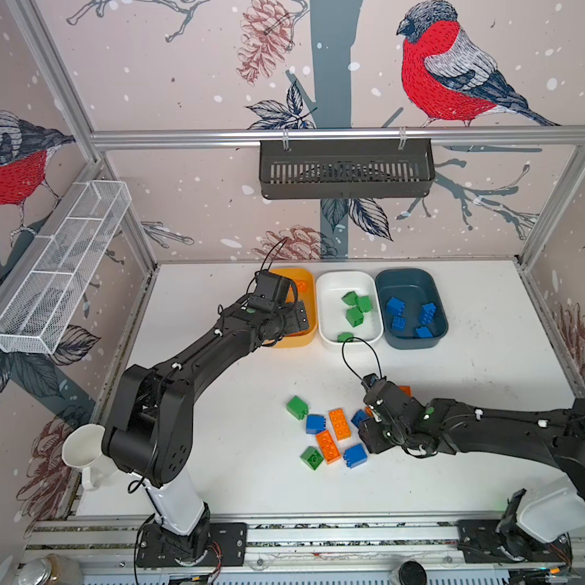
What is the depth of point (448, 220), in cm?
117.1
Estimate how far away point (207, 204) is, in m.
1.123
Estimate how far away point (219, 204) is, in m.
1.119
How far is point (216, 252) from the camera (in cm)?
125.4
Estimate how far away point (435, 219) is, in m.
1.172
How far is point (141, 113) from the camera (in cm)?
92.1
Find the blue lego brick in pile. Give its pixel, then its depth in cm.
(313, 420), 89.5 cm
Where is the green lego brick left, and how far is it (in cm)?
(299, 409), 90.2 cm
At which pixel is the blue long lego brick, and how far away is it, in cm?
(428, 310), 103.4 cm
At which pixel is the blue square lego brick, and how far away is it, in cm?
(396, 307), 108.7 cm
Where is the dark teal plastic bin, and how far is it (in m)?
(414, 316), 1.086 m
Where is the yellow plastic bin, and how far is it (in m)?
(307, 274), 1.120 m
